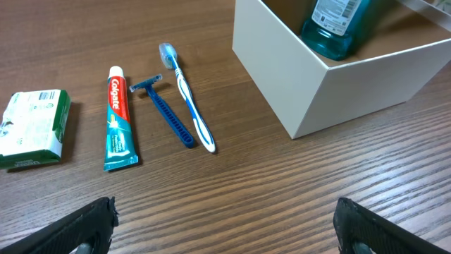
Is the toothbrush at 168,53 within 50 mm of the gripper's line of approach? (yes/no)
no
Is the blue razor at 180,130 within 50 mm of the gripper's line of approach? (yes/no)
no
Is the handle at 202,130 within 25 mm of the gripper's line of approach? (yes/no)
no
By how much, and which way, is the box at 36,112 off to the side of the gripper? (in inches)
7.9 left
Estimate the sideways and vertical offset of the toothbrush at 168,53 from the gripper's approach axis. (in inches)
3.2 left; 1.0 up
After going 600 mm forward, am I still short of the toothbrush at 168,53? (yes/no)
no
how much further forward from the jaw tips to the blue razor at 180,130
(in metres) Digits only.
0.157
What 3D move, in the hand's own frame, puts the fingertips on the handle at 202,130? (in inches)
1.0 left; 1.7 down; 6.1 forward
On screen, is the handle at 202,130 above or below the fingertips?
above
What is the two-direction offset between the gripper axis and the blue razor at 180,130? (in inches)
2.0 left; 1.7 down
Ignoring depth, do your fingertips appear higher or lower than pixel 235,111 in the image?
lower
